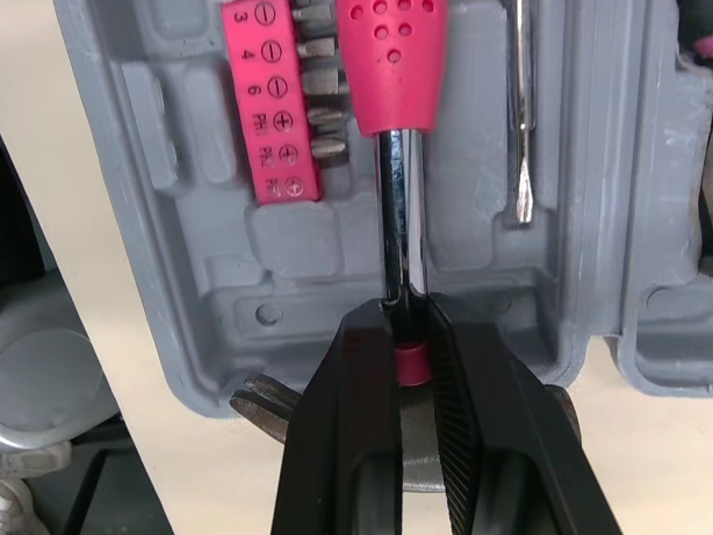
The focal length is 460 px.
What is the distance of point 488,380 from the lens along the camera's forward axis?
6.7 centimetres

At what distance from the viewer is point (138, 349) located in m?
0.157

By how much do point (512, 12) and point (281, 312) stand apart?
9.7 cm

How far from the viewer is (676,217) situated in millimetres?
111

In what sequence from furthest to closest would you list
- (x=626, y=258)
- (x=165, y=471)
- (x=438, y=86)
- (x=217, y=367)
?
(x=165, y=471) > (x=217, y=367) > (x=626, y=258) > (x=438, y=86)

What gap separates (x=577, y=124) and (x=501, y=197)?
0.023 metres

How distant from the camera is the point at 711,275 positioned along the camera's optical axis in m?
0.113

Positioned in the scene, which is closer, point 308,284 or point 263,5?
point 263,5

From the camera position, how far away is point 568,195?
10.9 cm

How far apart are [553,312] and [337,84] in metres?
0.081

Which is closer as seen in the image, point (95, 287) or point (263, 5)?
point (263, 5)

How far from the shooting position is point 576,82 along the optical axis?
0.325ft

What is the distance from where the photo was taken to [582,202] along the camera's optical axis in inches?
4.26

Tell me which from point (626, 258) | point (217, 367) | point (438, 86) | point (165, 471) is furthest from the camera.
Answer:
point (165, 471)

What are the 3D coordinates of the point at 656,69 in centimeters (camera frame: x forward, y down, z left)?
(9.9, -4.4, -6.6)

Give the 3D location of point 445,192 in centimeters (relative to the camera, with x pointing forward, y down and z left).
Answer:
(11.3, -1.9, -2.2)

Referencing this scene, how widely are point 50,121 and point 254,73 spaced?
68 mm

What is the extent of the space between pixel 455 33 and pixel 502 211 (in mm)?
43

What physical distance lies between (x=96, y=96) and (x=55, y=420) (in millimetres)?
211

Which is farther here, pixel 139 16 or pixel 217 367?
pixel 217 367

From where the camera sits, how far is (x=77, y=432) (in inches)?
10.27

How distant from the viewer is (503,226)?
11.5 centimetres

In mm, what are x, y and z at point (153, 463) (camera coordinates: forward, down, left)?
(177, 77, 79)
